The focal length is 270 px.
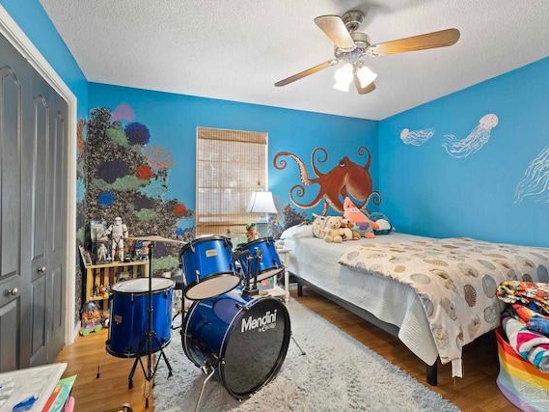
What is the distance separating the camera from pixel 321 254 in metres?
2.90

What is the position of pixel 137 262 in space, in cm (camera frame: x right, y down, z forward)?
(-136, 56, 264)

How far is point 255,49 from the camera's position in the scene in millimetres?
2298

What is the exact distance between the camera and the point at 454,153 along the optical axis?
11.0 ft

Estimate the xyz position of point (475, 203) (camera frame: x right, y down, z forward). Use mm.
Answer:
(2258, -33, 3166)

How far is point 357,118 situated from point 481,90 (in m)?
1.59

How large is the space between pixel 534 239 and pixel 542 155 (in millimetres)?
789

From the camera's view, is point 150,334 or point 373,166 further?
point 373,166

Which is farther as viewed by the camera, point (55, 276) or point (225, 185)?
point (225, 185)

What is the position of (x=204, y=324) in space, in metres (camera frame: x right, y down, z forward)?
(-0.42, 0.71, 1.61)

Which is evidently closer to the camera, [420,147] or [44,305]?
[44,305]

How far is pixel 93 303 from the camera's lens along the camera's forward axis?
8.07 feet

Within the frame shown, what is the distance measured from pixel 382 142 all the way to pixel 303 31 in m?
2.81

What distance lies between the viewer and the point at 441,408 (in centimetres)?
157

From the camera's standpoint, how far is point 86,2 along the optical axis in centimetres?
172

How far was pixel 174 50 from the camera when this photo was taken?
7.51 ft

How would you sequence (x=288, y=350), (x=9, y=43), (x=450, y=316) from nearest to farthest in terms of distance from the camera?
(x=9, y=43) → (x=450, y=316) → (x=288, y=350)

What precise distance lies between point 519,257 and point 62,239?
3.53 m

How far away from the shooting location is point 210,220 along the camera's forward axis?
339 centimetres

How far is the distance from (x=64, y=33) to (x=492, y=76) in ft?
13.0

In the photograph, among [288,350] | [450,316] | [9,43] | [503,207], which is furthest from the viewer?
[503,207]

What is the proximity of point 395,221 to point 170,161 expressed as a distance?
3339mm

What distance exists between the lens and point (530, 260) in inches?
84.9
